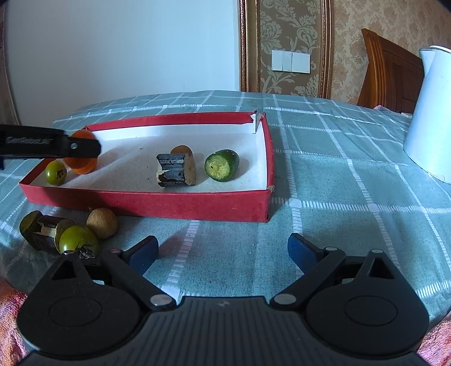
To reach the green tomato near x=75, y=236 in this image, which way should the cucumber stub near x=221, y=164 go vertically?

down

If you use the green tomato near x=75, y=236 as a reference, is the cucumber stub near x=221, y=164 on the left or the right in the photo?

right

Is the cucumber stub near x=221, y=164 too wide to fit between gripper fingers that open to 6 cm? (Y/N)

N

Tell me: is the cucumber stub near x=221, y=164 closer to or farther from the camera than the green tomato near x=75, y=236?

farther

